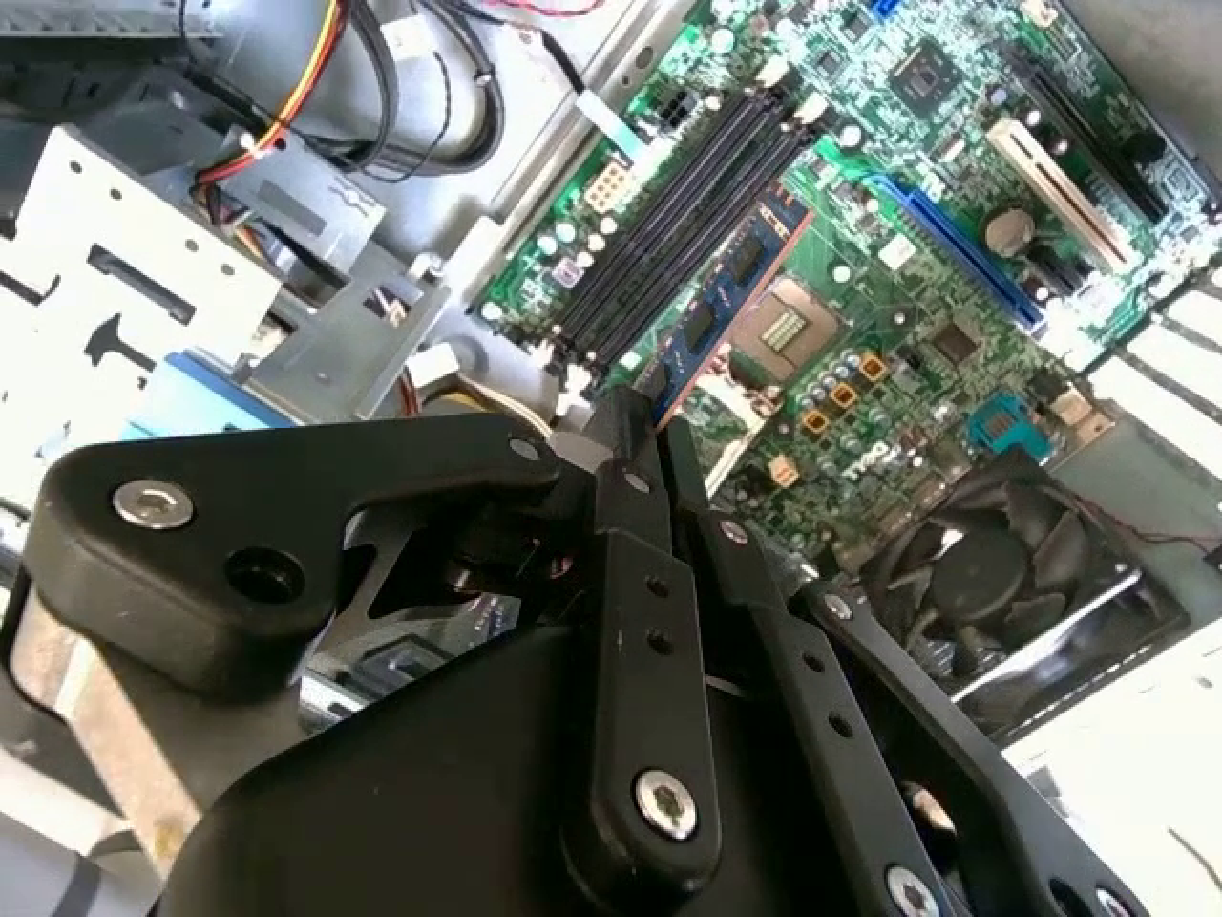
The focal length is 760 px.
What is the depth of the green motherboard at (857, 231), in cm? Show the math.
True size ≈ 25.0 cm
Opposite edges: (652, 78), (1099, 411)
Size in the image = √((1099 - 652)² + (411 - 78)²) = 557 px
Depth = focal length · true size / size in the image = 760 · 25.0 / 557 = 34.1 cm
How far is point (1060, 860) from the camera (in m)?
0.080
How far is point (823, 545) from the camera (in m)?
0.412
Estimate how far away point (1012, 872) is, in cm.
7.8
